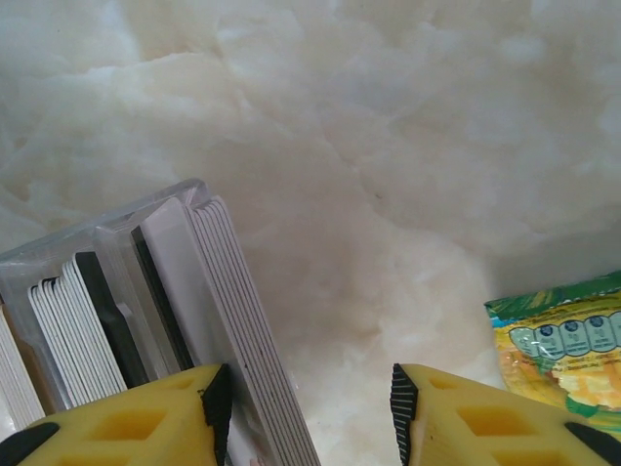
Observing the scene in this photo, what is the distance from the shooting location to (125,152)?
154mm

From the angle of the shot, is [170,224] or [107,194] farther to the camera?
[107,194]

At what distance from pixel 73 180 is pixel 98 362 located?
95 millimetres

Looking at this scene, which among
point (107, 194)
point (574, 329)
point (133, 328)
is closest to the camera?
point (133, 328)

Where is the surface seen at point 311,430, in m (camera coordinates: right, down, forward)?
(0.001, 0.084, 0.162)

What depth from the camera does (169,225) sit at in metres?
0.089

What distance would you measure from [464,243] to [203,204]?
0.112 m

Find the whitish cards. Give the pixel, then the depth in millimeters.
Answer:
(247,321), 87 millimeters

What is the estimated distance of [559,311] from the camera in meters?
0.138

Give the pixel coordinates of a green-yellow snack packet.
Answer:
(559, 341)

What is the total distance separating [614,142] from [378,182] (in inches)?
3.87

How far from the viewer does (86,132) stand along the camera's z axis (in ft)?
0.504

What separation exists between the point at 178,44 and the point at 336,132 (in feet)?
0.235

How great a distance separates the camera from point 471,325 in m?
0.160

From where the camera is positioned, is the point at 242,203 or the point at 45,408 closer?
the point at 45,408

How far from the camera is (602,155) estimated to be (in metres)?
0.156

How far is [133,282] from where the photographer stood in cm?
9.6

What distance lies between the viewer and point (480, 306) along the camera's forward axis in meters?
0.160

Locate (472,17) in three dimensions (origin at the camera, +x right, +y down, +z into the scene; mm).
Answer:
(64, -86, 152)
